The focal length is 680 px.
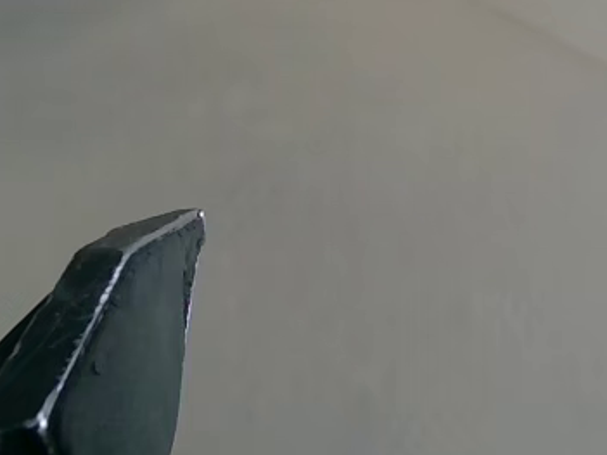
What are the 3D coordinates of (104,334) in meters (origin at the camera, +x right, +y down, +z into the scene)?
(-0.020, 0.010, 0.072)

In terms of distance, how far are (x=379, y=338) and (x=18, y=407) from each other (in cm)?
12.4

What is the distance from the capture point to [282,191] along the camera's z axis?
8.25 inches

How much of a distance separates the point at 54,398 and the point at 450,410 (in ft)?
0.395

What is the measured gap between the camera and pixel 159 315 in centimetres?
8.9

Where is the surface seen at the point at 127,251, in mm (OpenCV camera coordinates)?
(-20, 3, 82)

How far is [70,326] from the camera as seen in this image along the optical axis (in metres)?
0.071

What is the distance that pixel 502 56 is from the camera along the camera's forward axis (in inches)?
9.79

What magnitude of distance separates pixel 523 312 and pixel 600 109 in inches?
3.71

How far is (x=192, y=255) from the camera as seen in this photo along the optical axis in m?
0.107

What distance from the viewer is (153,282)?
0.086 m

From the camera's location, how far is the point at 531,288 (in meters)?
0.185

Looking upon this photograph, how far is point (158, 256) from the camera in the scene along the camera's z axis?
8.7cm

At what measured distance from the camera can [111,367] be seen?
0.074 meters

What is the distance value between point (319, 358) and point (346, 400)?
0.013 m

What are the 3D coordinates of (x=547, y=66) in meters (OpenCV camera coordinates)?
(0.093, -0.061, 0.244)

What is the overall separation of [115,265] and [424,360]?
0.113 metres
